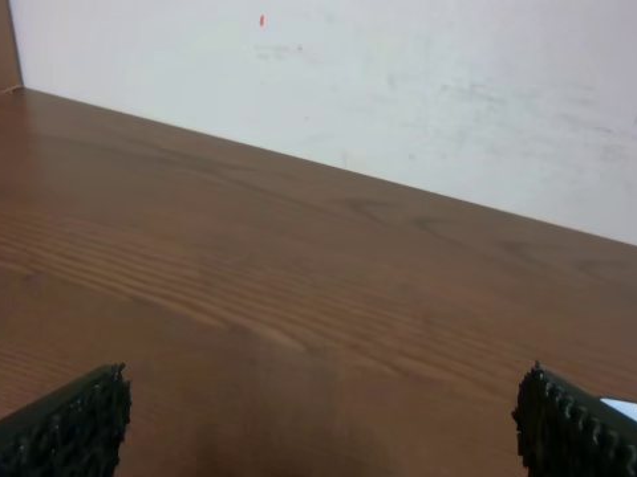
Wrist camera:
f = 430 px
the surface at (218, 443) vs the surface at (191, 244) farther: the surface at (191, 244)
